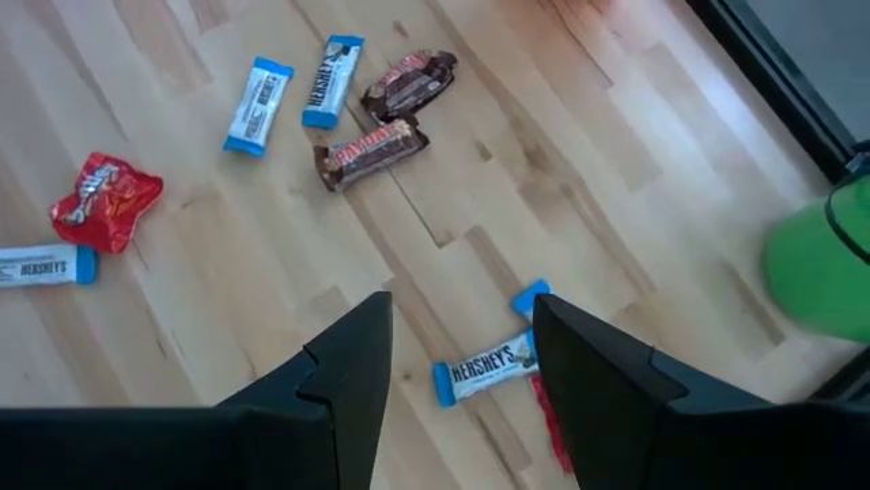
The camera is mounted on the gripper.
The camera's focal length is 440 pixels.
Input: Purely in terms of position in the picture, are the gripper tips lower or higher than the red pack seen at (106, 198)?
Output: Lower.
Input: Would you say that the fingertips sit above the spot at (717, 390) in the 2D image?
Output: Yep.
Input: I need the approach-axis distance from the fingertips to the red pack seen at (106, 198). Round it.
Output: About 23 centimeters.
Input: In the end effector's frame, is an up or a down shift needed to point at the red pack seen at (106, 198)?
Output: Down.
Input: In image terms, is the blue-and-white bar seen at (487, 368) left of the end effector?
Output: Nope.
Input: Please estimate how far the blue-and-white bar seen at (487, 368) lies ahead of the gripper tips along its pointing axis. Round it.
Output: About 19 centimeters.
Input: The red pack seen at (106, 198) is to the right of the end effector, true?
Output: Nope.
